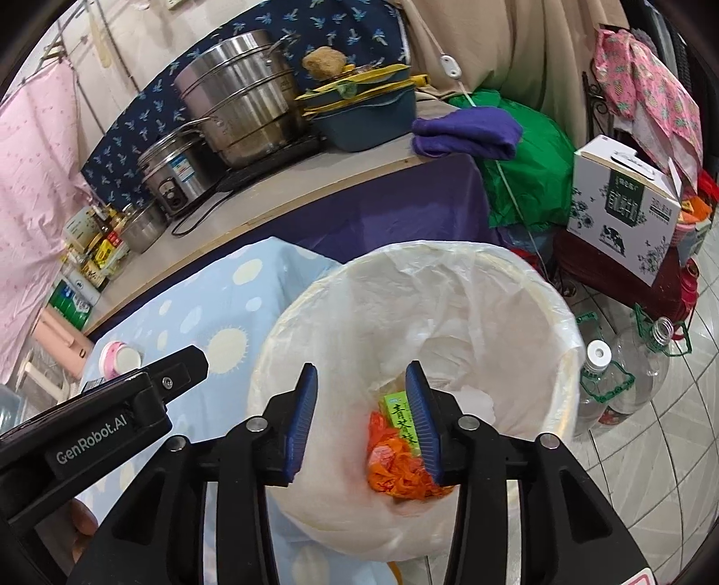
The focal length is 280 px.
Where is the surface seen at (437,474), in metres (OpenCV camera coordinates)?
(0.021, 0.047, 0.064)

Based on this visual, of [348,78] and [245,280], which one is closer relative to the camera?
[245,280]

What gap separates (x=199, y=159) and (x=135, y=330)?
0.529 meters

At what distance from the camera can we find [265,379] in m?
0.222

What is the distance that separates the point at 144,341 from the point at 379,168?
493 mm

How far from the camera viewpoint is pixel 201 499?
56 millimetres

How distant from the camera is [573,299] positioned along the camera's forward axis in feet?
2.860

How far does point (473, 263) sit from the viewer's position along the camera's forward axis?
22.2 cm

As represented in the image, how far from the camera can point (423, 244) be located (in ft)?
0.796

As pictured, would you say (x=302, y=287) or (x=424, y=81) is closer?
(x=302, y=287)

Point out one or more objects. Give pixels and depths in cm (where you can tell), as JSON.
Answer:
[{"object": "milk box", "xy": [625, 207]}, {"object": "crumpled orange plastic bag", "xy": [396, 468], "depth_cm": 26.5}, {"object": "green carton", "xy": [402, 419], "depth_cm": 34.9}]

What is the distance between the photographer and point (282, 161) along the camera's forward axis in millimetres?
553

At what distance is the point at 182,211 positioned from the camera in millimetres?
691

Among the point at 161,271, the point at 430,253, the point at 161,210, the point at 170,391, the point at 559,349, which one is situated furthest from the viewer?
the point at 161,210

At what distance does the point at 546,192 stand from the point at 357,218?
1.385 feet

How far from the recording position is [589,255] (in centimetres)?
49.5

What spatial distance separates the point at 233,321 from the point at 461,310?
10.45 inches

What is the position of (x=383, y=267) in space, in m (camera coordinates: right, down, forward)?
(0.021, -0.034, 0.267)
